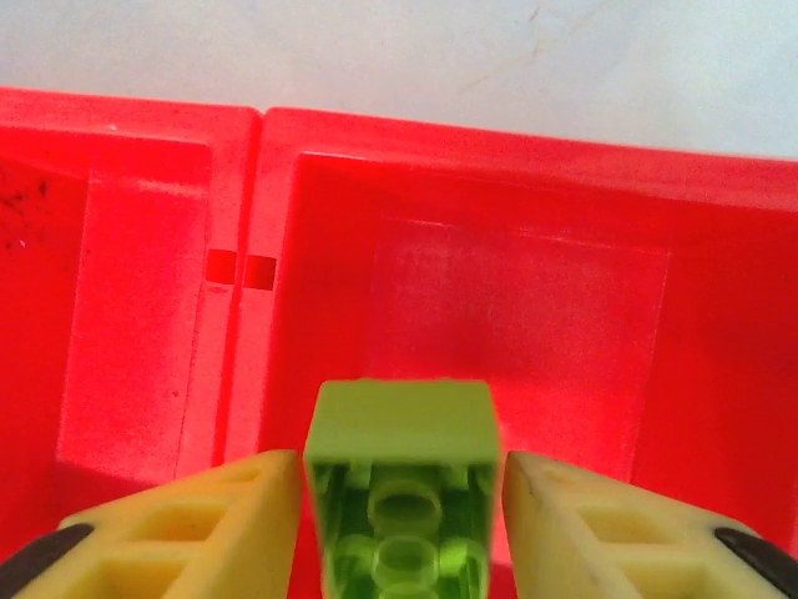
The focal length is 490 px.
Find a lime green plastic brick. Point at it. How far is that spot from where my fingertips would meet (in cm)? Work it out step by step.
Where the fingertips would meet: pixel (403, 474), depth ≈ 9.4 cm
Lime green plastic brick: pixel (402, 437), depth ≈ 8.2 cm
Forward = object depth - fingertip depth = 8.2 - 9.4 = -1.2 cm
Right of the fingertips ≈ 0.0 cm
Down from the fingertips ≈ -1.1 cm
Straight-line distance = √(forward² + right² + down²) = √((-1.2)² + 0.0² + (-1.1)²) = 1.6 cm
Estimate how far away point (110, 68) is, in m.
0.195
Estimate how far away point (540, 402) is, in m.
0.168
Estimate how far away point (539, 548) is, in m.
0.075
